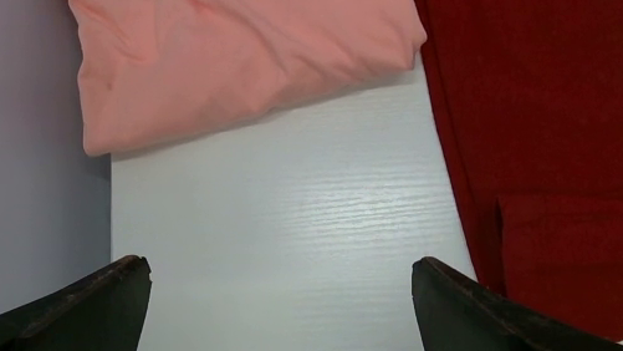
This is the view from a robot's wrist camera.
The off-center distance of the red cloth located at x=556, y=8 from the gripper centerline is seventeen centimetres to the right.
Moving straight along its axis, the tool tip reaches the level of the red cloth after twenty centimetres.
